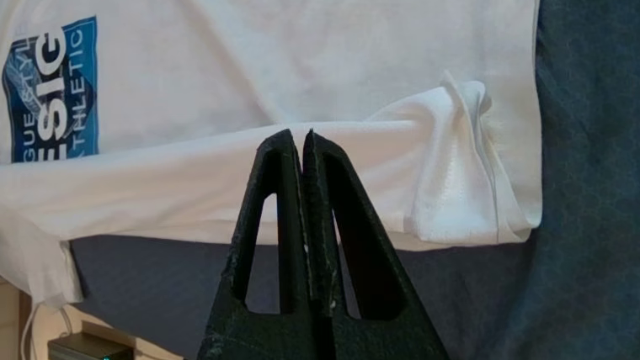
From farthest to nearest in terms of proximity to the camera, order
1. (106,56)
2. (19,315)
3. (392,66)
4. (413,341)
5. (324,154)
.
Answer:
(19,315)
(106,56)
(392,66)
(324,154)
(413,341)

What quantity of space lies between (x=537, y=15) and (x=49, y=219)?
0.41 metres

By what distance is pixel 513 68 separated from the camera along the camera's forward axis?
0.27m

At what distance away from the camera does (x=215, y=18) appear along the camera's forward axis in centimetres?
36.8

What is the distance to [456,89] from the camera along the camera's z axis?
0.26m

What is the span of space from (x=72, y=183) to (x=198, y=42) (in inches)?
6.59

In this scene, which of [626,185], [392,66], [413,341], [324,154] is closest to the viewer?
[413,341]

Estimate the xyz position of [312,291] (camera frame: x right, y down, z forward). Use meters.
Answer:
(-0.002, 0.019, 0.090)

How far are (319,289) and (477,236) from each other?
0.16m

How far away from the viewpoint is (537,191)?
26.3 centimetres

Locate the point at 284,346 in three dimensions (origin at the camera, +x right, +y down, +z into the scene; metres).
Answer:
(-0.005, 0.024, 0.078)

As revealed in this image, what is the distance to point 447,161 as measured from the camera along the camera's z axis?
0.25 m

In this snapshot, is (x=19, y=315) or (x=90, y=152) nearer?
(x=90, y=152)

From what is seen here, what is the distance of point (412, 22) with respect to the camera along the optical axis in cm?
30.6

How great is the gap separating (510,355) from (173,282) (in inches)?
9.56

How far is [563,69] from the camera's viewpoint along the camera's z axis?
10.07 inches

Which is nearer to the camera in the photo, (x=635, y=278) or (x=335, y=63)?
(x=635, y=278)

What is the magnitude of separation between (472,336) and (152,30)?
0.31 m

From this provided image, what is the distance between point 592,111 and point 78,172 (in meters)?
0.36

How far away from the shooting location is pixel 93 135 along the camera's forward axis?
44.1cm

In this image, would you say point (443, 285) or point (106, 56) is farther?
point (106, 56)

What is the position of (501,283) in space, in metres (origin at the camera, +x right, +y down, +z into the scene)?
(0.091, 0.052, 0.285)

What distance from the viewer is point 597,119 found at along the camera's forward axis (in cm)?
25.2
